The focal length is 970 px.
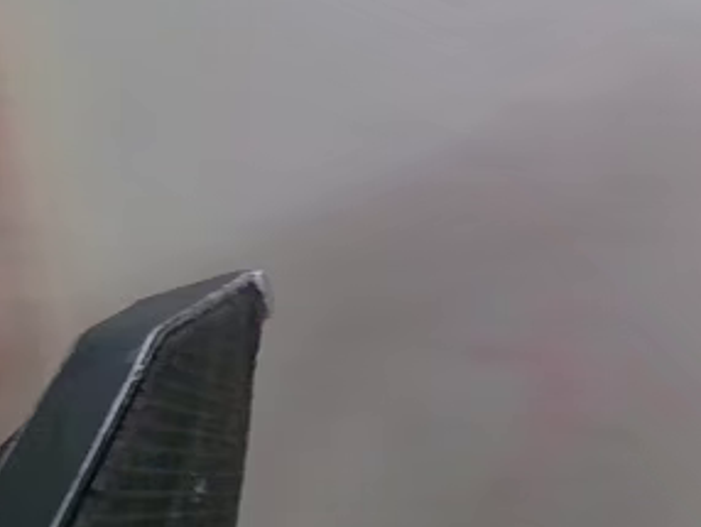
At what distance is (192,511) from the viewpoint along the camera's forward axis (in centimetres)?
7.8

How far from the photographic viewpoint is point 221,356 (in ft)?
0.292

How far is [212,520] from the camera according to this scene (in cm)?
8.3

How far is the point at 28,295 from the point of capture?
12.5 centimetres

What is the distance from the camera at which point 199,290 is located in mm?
93
